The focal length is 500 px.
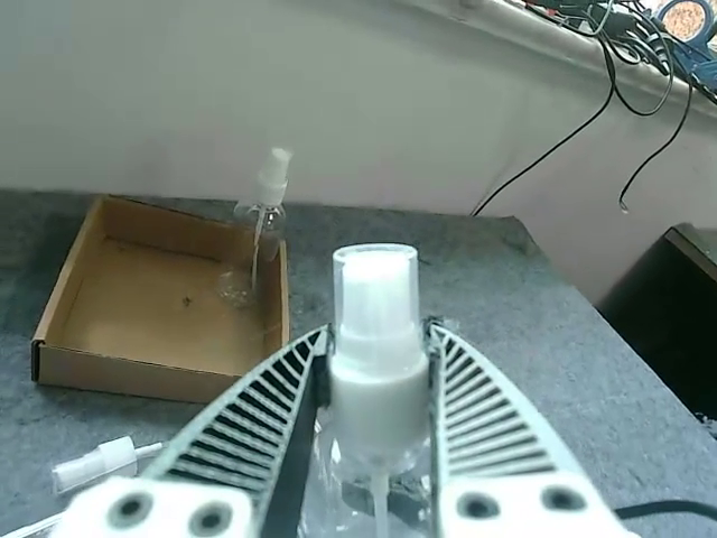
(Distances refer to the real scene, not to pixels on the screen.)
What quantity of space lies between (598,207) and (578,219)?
0.141 feet

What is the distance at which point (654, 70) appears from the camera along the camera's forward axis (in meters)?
0.682

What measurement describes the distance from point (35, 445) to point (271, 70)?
34.0 centimetres

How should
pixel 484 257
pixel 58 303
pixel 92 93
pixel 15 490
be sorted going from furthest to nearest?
pixel 484 257, pixel 92 93, pixel 58 303, pixel 15 490

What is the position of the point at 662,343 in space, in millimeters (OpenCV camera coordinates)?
(685, 164, 1141)

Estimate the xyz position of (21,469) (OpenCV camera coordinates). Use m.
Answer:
(-0.183, 0.108, 0.276)

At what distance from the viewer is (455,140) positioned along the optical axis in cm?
62.0

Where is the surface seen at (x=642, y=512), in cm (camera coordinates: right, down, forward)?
(24.1, 20.5, 42.8)

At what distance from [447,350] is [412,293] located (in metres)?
0.016

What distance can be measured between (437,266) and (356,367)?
47.6 centimetres

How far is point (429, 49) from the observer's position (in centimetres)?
50.8

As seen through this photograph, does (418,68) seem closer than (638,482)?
No

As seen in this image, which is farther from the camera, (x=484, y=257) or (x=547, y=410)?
(x=484, y=257)

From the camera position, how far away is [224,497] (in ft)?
0.253

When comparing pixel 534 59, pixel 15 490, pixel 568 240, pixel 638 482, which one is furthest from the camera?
pixel 568 240

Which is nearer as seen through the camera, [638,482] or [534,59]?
[638,482]

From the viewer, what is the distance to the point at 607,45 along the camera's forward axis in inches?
23.75

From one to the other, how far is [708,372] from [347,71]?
100.9cm

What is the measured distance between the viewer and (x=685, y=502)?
45.7 cm

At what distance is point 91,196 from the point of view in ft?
1.465

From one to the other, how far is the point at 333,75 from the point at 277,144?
0.285 ft

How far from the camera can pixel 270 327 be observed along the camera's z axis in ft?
1.301

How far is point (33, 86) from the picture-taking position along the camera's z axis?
0.378 meters
